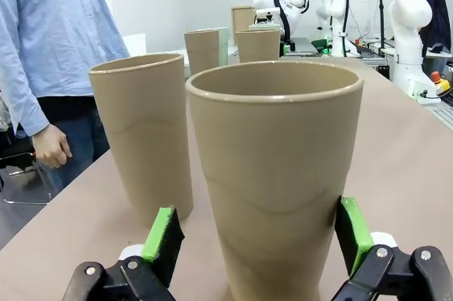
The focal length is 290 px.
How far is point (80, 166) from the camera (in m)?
0.797
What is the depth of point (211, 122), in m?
0.111
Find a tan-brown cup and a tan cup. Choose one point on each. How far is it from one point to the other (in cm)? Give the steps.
Tan-brown cup: pixel (140, 94), depth ≈ 22.5 cm
Tan cup: pixel (257, 46), depth ≈ 53.4 cm
Gap across the image ≈ 17.5 cm
Depth gap = 53.4 - 22.5 = 30.9 cm
Straight-line distance = √(gap across the image² + depth gap²) = √(17.5² + 30.9²) = 35.5 cm
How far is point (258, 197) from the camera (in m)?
0.118
